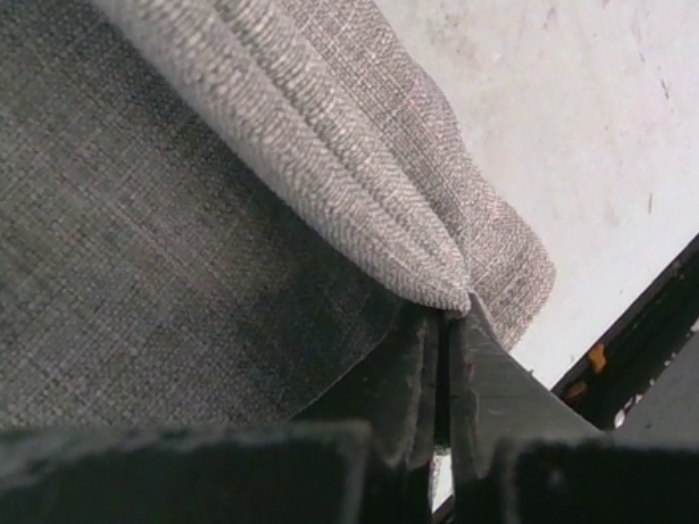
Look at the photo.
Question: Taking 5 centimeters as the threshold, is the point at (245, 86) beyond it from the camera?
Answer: yes

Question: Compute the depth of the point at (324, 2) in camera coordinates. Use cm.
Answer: 13.4 centimeters

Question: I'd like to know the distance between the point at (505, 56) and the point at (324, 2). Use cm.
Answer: 6.2 centimeters

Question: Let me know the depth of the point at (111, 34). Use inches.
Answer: 4.8 inches

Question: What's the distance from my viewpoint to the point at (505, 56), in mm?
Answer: 175 millimeters

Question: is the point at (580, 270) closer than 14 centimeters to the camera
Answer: no

